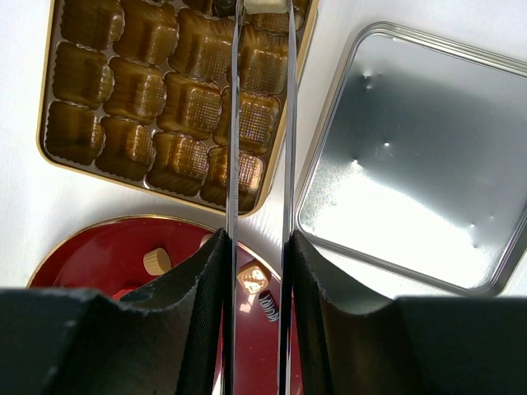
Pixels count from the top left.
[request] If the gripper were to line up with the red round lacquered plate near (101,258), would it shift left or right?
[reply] Easy: left.
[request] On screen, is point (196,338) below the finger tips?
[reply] Yes.
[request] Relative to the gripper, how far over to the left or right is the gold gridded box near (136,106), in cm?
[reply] Looks like 10.4 cm left.
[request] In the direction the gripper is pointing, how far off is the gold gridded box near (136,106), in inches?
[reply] Around 5.7 in to go.
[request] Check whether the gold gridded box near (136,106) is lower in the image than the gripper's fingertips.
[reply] No.
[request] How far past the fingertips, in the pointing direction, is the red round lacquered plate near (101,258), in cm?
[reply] 7.2 cm or so.
